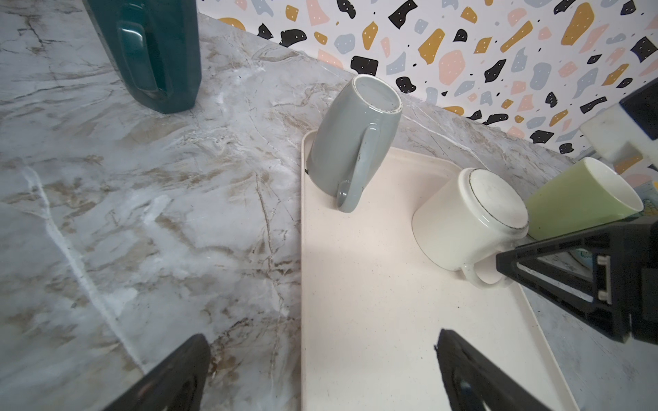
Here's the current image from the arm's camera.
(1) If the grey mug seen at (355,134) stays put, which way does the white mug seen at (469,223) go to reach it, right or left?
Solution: Left
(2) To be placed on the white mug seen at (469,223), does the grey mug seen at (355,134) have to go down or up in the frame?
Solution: Down
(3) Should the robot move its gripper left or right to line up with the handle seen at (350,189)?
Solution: Right
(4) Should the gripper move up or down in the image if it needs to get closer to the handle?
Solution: Up
